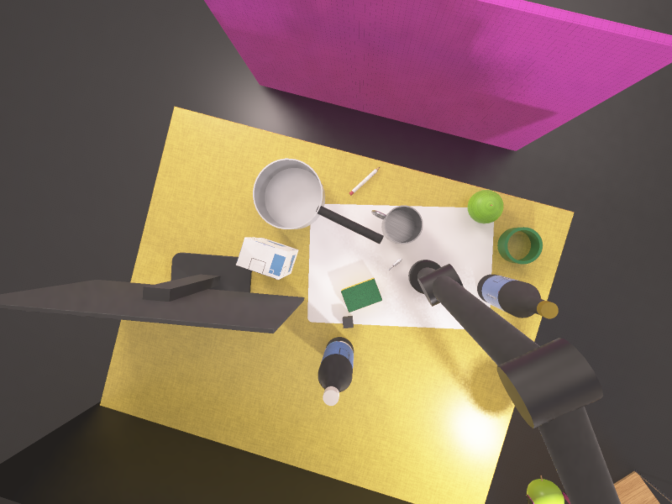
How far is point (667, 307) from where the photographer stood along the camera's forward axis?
1537 mm

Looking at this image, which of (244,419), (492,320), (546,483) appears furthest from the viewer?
(244,419)

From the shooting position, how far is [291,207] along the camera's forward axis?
1.006 meters

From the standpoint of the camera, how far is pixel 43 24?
1667 mm

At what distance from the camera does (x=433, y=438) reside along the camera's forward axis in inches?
39.64

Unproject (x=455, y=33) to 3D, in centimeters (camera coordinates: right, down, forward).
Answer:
(27.6, -50.5, 87.7)

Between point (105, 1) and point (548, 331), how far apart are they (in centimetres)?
235.3

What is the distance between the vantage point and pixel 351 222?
0.893 metres

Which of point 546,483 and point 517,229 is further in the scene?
point 517,229

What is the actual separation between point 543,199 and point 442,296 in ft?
3.671

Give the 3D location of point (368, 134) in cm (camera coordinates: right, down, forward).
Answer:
(13.5, -49.1, 159.1)

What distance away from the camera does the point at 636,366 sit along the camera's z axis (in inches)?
61.11

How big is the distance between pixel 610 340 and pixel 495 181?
80.2cm

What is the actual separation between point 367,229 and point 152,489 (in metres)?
0.740

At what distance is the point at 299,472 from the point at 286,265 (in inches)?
22.22

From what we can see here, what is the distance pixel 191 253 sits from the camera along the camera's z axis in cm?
102.5

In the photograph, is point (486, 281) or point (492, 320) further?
point (486, 281)

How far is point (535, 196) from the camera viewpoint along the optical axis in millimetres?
1555

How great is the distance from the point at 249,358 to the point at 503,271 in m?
0.710

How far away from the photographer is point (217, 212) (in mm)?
1024

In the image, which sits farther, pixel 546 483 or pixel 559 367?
pixel 546 483

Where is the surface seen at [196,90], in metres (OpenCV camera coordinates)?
(-0.597, -0.695, 1.632)

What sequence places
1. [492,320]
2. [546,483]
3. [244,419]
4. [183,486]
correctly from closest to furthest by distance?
[492,320] → [546,483] → [183,486] → [244,419]
